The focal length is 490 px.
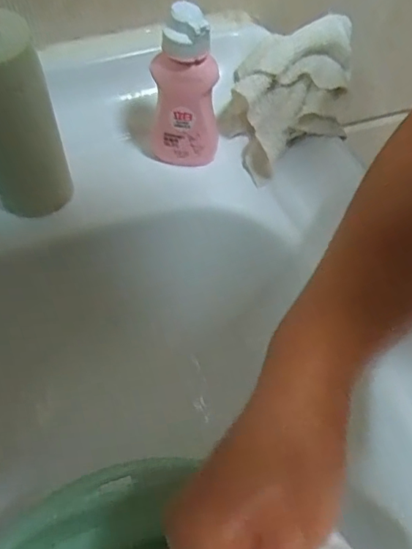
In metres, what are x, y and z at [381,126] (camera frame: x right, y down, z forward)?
(0.210, -0.176, 0.604)

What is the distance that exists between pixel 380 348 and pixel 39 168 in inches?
9.48

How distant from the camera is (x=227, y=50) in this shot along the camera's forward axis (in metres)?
0.421

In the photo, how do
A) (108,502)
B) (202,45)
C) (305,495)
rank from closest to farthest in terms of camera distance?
(305,495) → (108,502) → (202,45)

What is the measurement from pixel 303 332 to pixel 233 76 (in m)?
0.271

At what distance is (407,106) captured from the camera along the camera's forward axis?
0.591 m

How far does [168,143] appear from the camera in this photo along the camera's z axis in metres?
0.375

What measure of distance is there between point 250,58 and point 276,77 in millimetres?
61

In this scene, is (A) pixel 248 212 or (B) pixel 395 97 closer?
(A) pixel 248 212

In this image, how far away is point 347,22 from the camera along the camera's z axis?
0.404m

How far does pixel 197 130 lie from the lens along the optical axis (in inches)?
14.44

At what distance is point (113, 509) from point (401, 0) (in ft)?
1.600

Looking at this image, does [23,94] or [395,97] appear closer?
[23,94]

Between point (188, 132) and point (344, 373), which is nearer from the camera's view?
point (344, 373)

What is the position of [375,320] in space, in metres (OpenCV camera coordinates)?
(0.088, 0.024, 0.251)

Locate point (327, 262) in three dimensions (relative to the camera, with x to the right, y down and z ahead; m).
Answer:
(0.069, -0.006, 0.278)

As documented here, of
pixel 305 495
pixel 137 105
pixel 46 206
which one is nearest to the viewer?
pixel 305 495

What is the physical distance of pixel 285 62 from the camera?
37.5cm

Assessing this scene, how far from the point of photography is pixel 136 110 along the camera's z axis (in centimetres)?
40.0

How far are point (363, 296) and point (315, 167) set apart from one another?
157mm

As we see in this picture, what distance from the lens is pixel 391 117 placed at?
0.598 meters

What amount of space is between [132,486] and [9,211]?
0.691 feet

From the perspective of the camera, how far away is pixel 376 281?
0.257 metres
